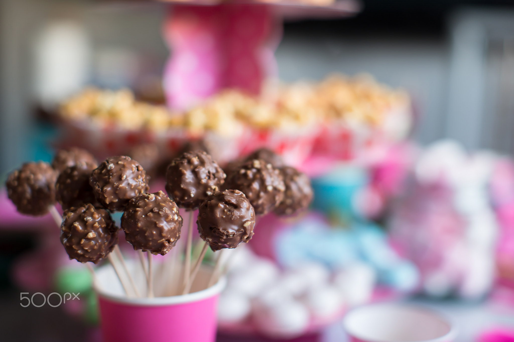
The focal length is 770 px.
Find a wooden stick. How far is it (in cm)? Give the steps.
Pixel: (187, 253)
Endpoints: (184, 289), (191, 210)
Apparent size = √((191 − 184)² + (289 − 210)²) = 79 px
Actual size ≈ 4.9 cm
Depth = focal length × actual size ÷ apparent size = 770 × 4.9 ÷ 79 = 47.8 cm
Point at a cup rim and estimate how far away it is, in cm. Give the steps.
Pixel: (167, 299)
Endpoints: (99, 296), (220, 292)
Apparent size = √((220 − 99)² + (296 − 292)²) = 121 px
Actual size ≈ 7.5 cm
Depth = focal length × actual size ÷ apparent size = 770 × 7.5 ÷ 121 = 47.7 cm
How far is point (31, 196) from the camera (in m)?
0.48
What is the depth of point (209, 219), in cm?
42.5
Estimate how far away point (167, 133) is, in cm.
66.0
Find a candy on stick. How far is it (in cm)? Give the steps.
Pixel: (192, 188)
Endpoints: (183, 285), (196, 151)
Apparent size = √((196 − 183)² + (285 − 151)²) = 135 px
Actual size ≈ 8.0 cm
Depth = focal length × actual size ÷ apparent size = 770 × 8.0 ÷ 135 = 45.6 cm
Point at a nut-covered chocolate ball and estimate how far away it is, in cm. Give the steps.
Pixel: (152, 223)
Endpoints: (139, 195), (166, 252)
Apparent size = √((166 − 139)² + (252 − 195)²) = 63 px
Actual size ≈ 3.6 cm
Depth = focal length × actual size ÷ apparent size = 770 × 3.6 ÷ 63 = 44.0 cm
